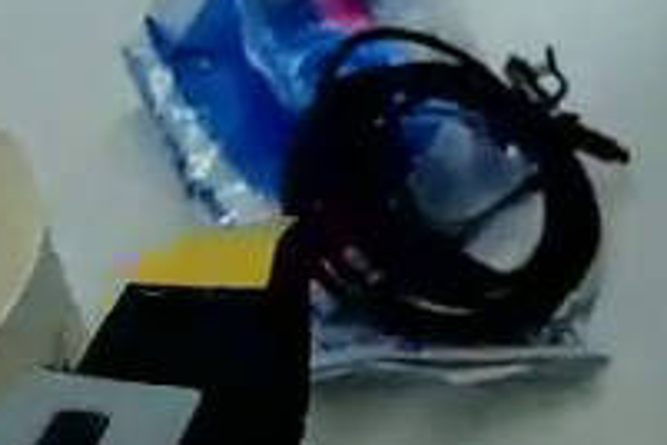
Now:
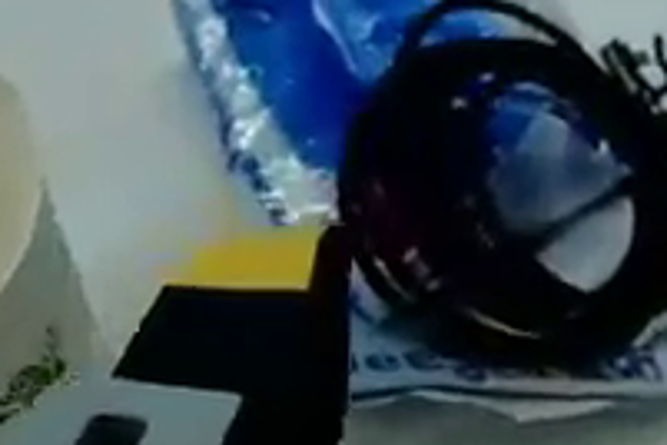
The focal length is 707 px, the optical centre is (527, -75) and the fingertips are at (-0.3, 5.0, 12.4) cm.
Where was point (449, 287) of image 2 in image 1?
[387, 278]
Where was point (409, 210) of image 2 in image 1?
[344, 217]
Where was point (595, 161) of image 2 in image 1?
[504, 162]
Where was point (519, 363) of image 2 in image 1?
[452, 337]
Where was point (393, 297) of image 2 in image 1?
[339, 291]
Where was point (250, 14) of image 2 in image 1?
[193, 62]
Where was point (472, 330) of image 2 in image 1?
[410, 312]
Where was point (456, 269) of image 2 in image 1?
[392, 263]
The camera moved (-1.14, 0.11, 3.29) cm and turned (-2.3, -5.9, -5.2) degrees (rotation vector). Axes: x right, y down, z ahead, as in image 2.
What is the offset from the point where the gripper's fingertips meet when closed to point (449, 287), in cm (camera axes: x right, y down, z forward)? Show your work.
Same point in image 1: (387, 278)
Lens distortion: significant, but it mostly cancels in the depth
With the camera's turn undone = (387, 278) rotated by (2.3, 5.9, 5.2) degrees = (434, 227)
Shift in y = 227 - 287 = -60 px
Pixels from centre = 227 - (-75) = 302 px
Depth = (focal length * move down - pixels from centre * move ahead) / shift = (707 * 0.11 - 302 * 3.29) / (-60) = (77.77 - 993.58) / (-60) = -915.81 / (-60) = 15.3 cm
Right of the camera: about -1.9 cm
Down from the camera: about 8.7 cm
Offset = (right, down, depth) - fingertips = (-1.9, 8.7, 15.3) - (-0.3, 5.0, 12.4) = (-1.6, 3.7, 2.9) cm
Is that point where the fingertips would close? no
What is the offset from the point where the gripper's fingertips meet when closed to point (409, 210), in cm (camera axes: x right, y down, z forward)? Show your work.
Same point in image 1: (344, 217)
Lens distortion: too large to triangulate
Depth by eye: about 15.7 cm
Right of the camera: about -2.8 cm
Down from the camera: about 6.8 cm
Offset = (right, down, depth) - fingertips = (-2.8, 6.8, 15.7) - (-0.3, 5.0, 12.4) = (-2.5, 1.8, 3.3) cm
Is that point where the fingertips would close? no
